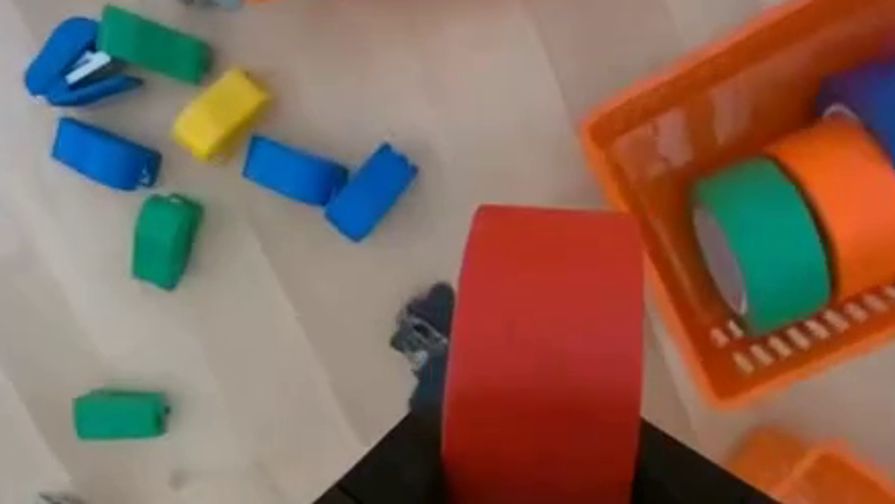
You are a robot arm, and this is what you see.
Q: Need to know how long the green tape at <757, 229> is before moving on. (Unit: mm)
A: Approx. 55 millimeters.
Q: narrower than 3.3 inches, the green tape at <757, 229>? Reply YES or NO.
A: YES.
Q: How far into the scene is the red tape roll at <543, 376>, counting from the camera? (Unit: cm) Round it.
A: Approx. 8 centimeters.
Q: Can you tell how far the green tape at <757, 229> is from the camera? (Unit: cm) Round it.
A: Approx. 21 centimeters.
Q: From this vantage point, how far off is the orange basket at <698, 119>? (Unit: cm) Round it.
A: Approx. 26 centimeters.
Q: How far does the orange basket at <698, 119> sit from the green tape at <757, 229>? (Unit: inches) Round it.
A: Approx. 3 inches.
